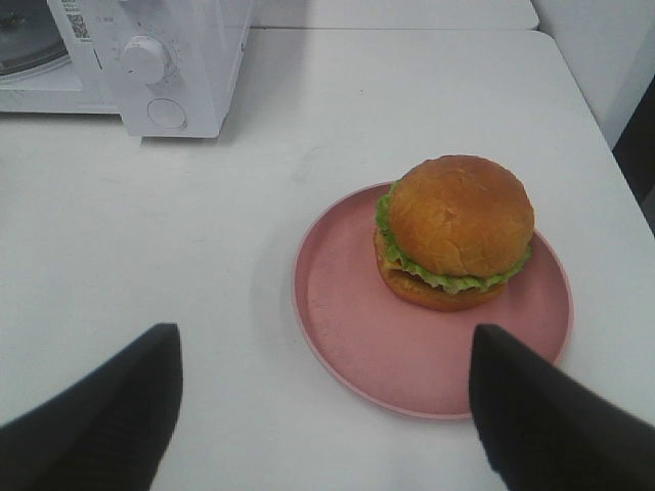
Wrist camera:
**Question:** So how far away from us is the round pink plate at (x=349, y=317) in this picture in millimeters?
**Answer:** By my estimate, the round pink plate at (x=349, y=317) is 393 millimetres from the camera.

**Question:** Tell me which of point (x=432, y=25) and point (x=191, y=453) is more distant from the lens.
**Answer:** Between point (x=432, y=25) and point (x=191, y=453), the object deeper in the scene is point (x=432, y=25).

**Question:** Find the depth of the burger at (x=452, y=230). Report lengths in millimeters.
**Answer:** The burger at (x=452, y=230) lies at roughly 338 millimetres from the camera.

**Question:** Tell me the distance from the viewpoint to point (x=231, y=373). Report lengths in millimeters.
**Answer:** Point (x=231, y=373) is at a depth of 368 millimetres.

